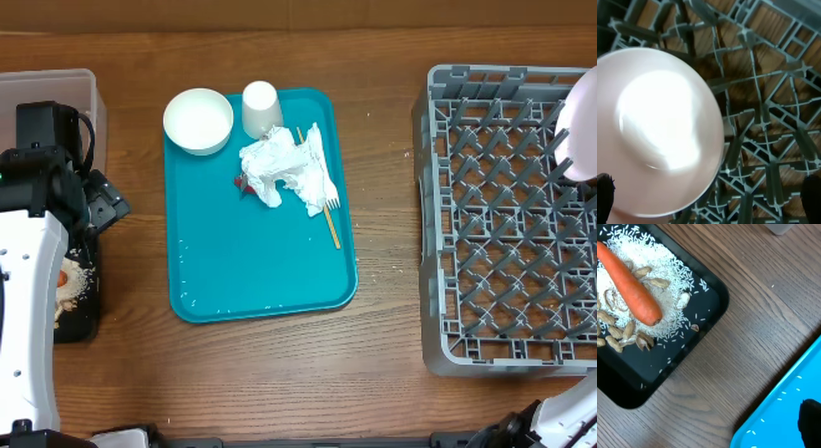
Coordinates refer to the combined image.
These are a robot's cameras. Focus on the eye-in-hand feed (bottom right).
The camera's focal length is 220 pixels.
Operator: distance from camera to the shallow black rectangular tray at (669, 370)? Use mm. Leave out the unit.
Robot: 277
Operator: Estimate how much forward motion is left before the fingertips come level with the orange carrot at (626, 280). Use mm. Leave out the unit.
Robot: 173
Operator: I'm trying to aim at the orange carrot at (626, 280) — tell me the sideways and up/down shift. Use mm. Leave out the unit. Positive means left and up.
Robot: (+78, +16)
Operator: If I wanted my jaws lined up with the shallow black rectangular tray at (669, 370), how far would I slide sideways? Use mm. Leave out the unit. Use signs: + is left.
Robot: +34
